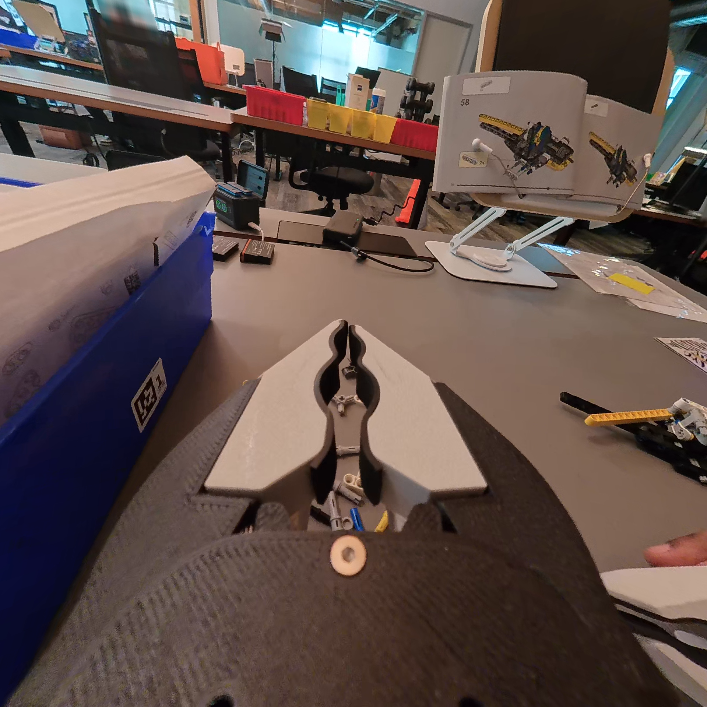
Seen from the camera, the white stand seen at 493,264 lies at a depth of 55 cm.
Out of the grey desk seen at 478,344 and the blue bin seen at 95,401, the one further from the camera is the grey desk.
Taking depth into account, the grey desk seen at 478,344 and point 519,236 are 397 cm apart.
